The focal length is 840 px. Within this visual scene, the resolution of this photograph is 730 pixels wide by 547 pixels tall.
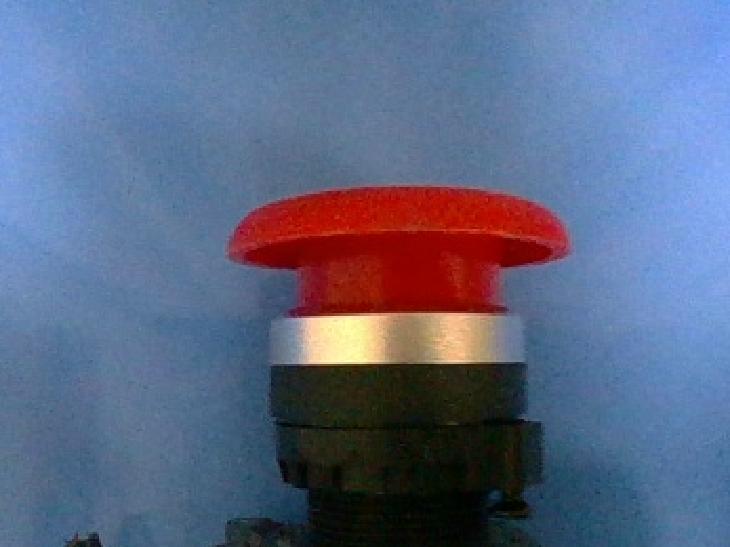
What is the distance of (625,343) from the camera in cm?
12.3

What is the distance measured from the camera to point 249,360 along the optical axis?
0.12 metres

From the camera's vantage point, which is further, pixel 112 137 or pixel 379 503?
pixel 112 137

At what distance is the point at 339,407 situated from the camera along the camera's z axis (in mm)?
91

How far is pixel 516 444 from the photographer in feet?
0.30

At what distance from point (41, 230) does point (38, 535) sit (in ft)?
0.14

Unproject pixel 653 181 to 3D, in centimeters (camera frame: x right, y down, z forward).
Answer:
(4.3, -1.3, 12.8)

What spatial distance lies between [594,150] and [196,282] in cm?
6.2

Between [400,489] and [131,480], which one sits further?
[131,480]

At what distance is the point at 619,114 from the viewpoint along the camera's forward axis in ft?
0.43

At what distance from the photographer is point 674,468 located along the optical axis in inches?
4.71

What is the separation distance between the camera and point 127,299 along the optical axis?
12.0cm

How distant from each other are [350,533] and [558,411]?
4.3 centimetres

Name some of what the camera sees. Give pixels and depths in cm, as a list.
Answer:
- button (398,484): 8.8 cm

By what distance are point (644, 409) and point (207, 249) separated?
0.07 m

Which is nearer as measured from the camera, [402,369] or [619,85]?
[402,369]

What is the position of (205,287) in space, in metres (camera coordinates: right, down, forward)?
(-0.023, 0.002, 0.121)

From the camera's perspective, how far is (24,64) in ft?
0.42
